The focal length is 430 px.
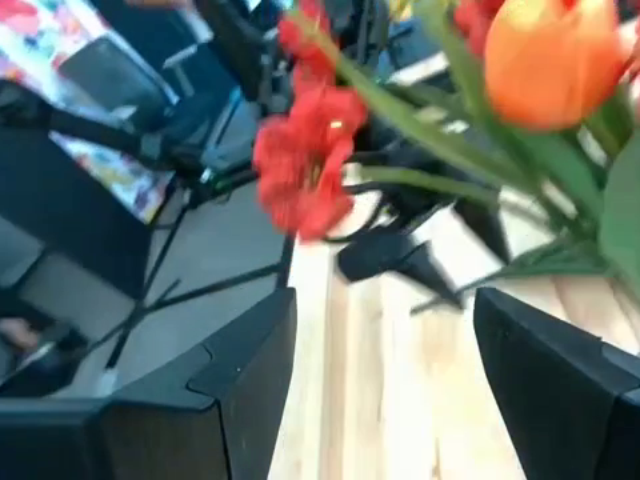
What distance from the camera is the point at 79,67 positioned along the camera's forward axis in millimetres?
2818

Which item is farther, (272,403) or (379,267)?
(379,267)

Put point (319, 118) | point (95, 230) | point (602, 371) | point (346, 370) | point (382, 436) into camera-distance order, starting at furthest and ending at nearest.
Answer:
point (95, 230) > point (346, 370) > point (382, 436) > point (319, 118) > point (602, 371)

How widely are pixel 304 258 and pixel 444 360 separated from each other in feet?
0.966

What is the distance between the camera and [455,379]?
0.399 meters

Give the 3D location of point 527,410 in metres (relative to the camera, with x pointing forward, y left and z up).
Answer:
(0.079, -0.040, -0.032)

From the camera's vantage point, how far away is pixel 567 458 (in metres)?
0.067

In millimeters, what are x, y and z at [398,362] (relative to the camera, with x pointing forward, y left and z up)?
(446, -82, -127)

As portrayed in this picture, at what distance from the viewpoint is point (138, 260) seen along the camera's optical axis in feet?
9.039

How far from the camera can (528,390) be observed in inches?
3.08

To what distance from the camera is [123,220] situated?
2825 millimetres

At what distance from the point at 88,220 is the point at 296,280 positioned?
7.681 ft

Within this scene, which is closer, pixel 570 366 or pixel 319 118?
pixel 570 366

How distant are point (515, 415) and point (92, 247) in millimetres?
2751

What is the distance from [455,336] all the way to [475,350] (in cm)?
2.7

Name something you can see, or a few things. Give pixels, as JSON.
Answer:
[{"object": "blossoms", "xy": [551, 60]}]

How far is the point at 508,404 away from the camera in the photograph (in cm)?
8.6

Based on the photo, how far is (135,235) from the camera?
2860 millimetres
